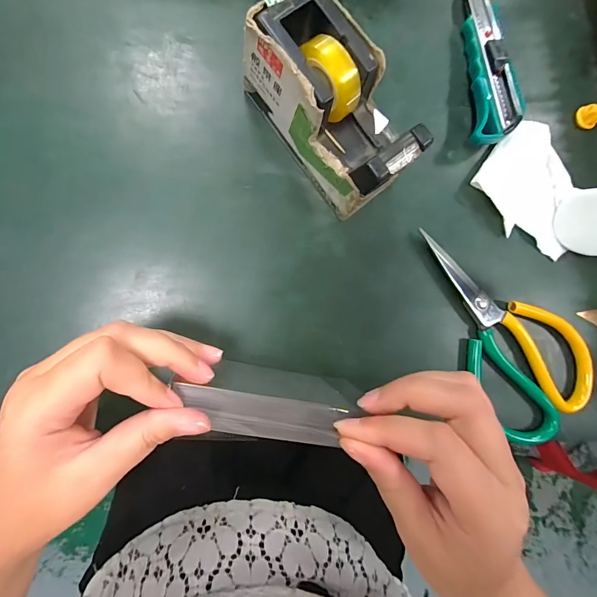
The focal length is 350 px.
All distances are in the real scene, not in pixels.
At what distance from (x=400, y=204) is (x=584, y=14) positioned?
0.270 meters

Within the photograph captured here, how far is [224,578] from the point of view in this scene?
12.80 inches

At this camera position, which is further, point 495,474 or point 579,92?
point 579,92

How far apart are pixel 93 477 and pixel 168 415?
0.042 m

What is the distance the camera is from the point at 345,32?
201mm

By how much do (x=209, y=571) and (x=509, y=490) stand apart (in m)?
0.277

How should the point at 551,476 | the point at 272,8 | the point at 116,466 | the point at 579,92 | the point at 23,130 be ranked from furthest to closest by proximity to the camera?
the point at 551,476 → the point at 579,92 → the point at 23,130 → the point at 272,8 → the point at 116,466

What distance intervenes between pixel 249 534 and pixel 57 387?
279 millimetres

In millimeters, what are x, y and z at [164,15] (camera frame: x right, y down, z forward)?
(-108, -229, 252)

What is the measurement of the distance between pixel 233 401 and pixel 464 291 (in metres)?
0.204

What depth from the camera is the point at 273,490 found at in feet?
1.267

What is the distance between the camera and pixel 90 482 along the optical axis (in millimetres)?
160

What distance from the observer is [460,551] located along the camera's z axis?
181 mm

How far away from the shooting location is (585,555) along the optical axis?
1.176 metres

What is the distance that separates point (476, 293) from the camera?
29.5 centimetres

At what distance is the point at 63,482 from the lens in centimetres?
15.5

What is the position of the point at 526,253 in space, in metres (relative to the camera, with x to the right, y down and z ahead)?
(0.197, -0.042, 0.320)

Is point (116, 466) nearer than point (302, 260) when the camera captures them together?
Yes

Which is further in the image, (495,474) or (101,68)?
(101,68)

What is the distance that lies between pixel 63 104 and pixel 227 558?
404mm

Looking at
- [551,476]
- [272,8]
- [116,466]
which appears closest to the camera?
[116,466]

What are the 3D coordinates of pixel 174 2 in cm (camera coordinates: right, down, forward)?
(-10.1, -24.1, 25.4)

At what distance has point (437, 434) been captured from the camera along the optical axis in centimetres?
17.4
